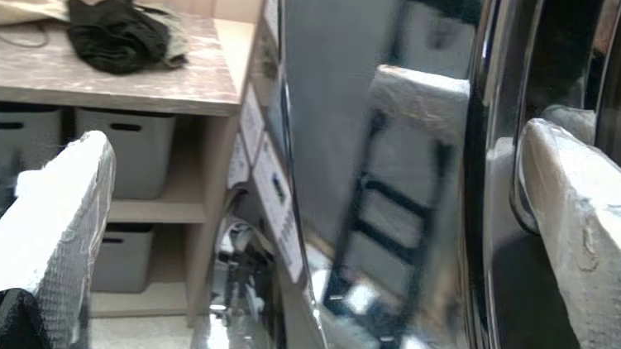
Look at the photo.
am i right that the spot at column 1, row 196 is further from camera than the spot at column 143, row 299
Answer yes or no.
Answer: No
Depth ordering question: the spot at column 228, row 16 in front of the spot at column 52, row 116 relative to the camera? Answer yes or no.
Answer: No
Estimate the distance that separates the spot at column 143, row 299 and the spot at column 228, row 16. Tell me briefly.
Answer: Around 1.01 m.
